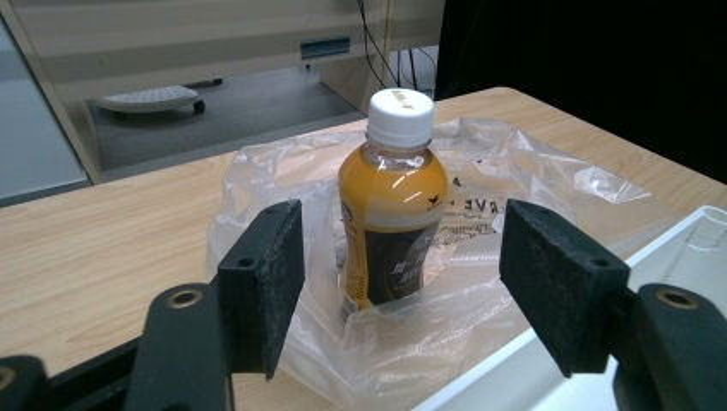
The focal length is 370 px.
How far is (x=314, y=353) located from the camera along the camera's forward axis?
0.513ft

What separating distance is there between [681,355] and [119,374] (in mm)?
85

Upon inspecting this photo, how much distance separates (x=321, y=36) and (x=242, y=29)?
0.296 metres

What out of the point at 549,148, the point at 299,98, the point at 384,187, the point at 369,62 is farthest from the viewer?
the point at 299,98

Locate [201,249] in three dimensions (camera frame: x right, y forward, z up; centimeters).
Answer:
(-13.8, 31.4, -3.7)

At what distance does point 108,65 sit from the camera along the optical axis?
3.636ft

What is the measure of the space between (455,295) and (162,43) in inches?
51.19

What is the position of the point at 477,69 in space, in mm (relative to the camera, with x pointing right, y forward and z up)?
(439, 1438, 530)

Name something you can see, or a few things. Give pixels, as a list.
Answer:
- clear plastic bag (480, 213)

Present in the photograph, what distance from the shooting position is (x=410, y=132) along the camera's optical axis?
0.535ft

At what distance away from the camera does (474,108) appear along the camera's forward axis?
55.8 cm

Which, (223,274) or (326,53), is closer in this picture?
(223,274)

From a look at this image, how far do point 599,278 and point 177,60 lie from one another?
1389mm

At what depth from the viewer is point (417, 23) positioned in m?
1.600

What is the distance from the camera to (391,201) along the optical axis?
17.4cm

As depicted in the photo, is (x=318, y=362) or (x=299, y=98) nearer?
(x=318, y=362)

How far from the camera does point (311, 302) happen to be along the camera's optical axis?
192mm

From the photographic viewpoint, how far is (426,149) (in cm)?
18.1
